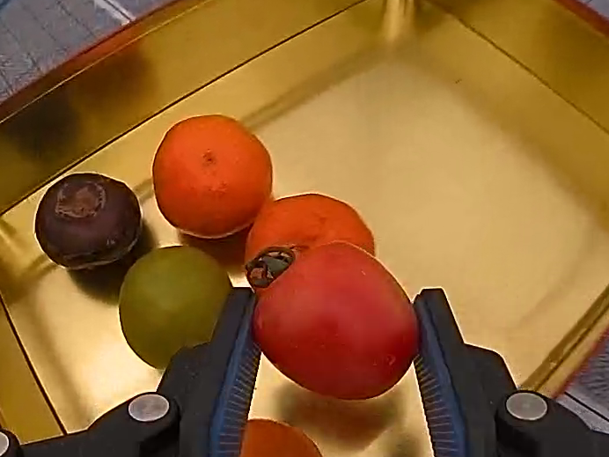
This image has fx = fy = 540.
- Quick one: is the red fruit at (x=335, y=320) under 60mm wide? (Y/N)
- Y.
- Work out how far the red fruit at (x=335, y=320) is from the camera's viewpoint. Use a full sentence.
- Seen from the camera, the red fruit at (x=335, y=320) lies at a depth of 10cm.
